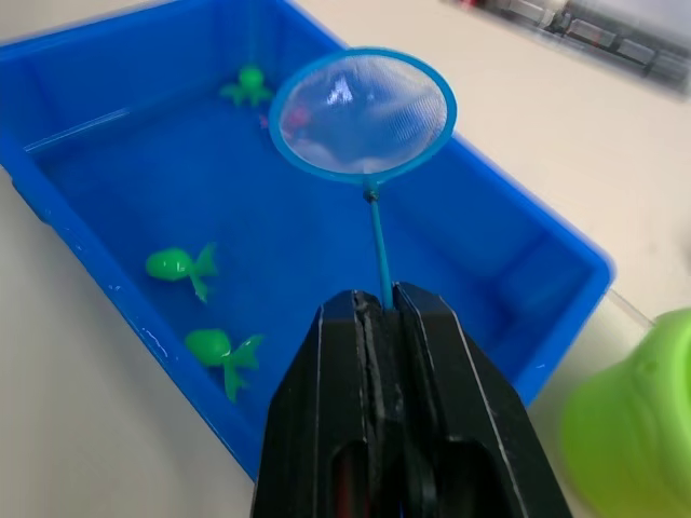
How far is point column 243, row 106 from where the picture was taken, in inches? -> 12.1in
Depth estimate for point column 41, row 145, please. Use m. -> 0.254m
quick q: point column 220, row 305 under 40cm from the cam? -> yes
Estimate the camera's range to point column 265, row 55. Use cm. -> 30.1cm
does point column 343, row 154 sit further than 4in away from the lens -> yes
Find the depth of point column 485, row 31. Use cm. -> 45.4cm
